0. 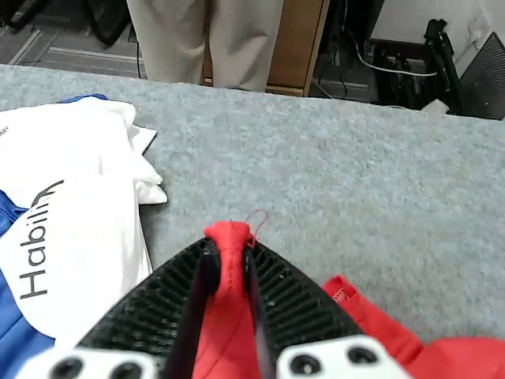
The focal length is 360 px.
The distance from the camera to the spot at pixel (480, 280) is 10.8 inches.
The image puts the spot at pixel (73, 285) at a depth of 10.4 inches.
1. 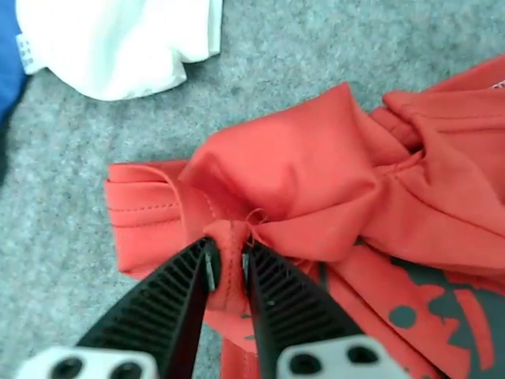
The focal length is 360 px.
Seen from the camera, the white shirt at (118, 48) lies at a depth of 5.2 inches.
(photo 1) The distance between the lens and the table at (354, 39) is 5.7 inches.
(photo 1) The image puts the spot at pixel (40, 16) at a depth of 5.0 inches.
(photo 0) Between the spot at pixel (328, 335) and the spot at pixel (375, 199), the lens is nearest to the spot at pixel (328, 335).
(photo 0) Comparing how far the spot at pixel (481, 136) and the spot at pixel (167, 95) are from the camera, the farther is the spot at pixel (167, 95).
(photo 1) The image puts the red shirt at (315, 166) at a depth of 4.8 inches.
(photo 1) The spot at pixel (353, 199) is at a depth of 4.8 inches.
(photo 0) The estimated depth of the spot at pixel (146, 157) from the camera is 14.4 inches.
